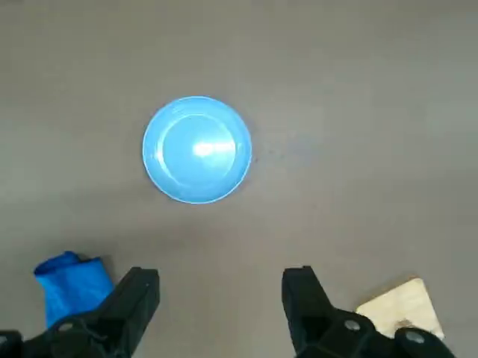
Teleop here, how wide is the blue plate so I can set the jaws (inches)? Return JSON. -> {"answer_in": 7.8}
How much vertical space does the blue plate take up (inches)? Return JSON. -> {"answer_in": 0.8}
